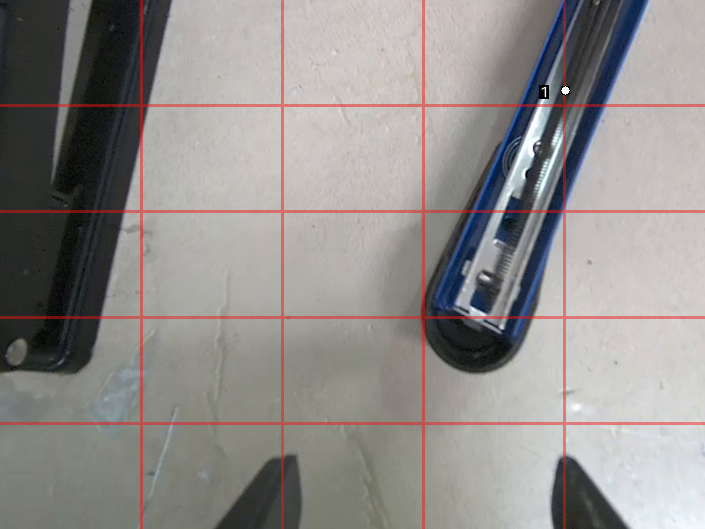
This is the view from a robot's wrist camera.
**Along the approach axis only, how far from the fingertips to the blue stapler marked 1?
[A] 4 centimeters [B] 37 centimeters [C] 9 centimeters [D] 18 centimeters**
C

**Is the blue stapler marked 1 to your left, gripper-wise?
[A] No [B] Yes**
A

